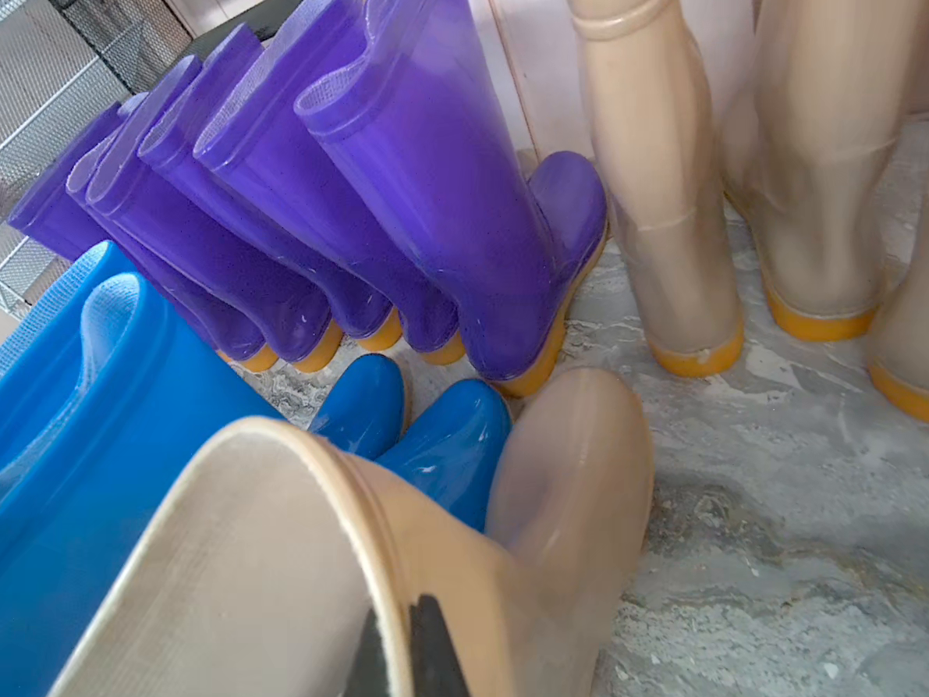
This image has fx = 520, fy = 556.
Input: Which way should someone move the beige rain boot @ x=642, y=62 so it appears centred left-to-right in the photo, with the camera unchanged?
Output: left
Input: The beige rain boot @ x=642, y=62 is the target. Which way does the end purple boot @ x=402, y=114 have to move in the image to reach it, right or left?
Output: right
